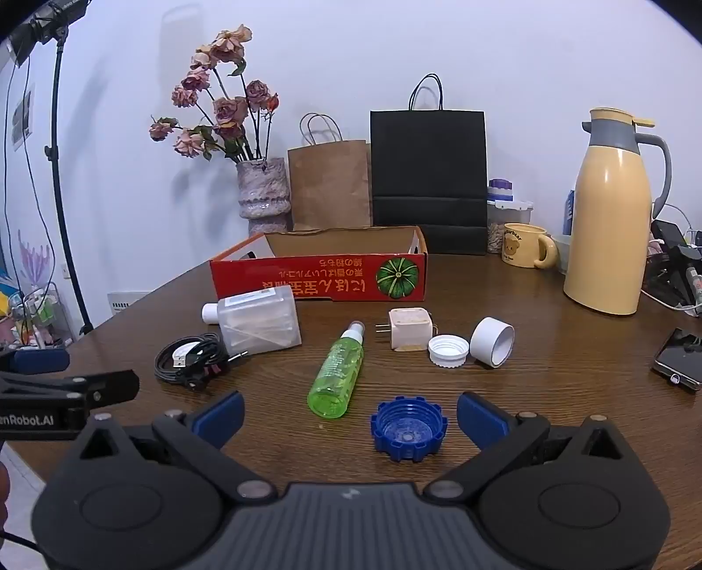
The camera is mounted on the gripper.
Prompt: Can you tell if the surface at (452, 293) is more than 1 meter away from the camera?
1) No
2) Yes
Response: 1

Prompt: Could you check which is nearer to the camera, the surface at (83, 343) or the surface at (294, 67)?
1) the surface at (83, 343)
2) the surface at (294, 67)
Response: 1

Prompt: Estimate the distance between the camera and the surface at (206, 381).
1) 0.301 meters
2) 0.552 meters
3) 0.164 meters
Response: 1

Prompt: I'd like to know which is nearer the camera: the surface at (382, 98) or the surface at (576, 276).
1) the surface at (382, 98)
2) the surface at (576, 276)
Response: 2

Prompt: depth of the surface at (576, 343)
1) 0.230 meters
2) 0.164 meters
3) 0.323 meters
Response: 3

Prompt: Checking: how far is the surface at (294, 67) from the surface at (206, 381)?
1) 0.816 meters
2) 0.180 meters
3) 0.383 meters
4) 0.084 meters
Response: 1

